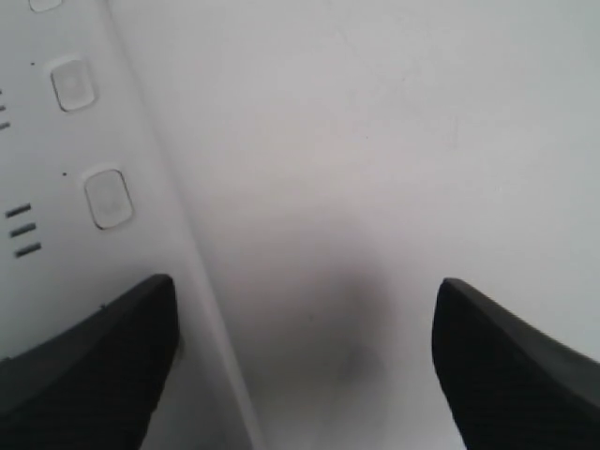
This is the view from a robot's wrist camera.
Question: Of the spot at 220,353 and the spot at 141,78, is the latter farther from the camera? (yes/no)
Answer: yes

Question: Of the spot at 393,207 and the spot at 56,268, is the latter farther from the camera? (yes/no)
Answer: no

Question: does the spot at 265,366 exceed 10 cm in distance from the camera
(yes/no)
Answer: yes

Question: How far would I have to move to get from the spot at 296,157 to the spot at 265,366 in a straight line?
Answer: 6.9 cm

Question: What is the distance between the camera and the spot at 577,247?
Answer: 15.3 cm

